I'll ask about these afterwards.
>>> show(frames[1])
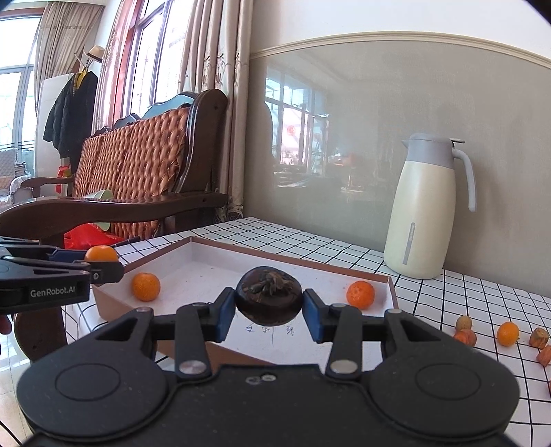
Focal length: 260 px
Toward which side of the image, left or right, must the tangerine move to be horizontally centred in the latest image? right
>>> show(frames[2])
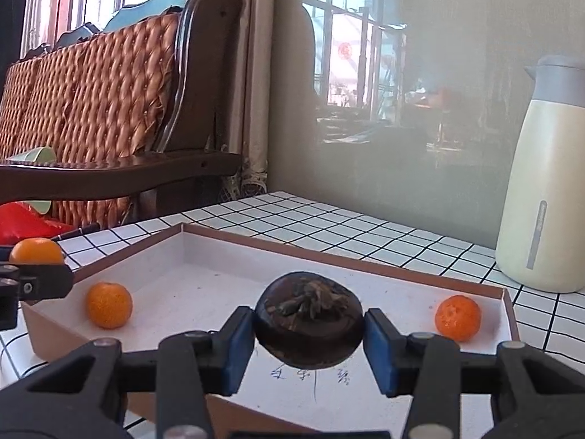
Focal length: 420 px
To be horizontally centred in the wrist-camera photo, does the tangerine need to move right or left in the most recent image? right
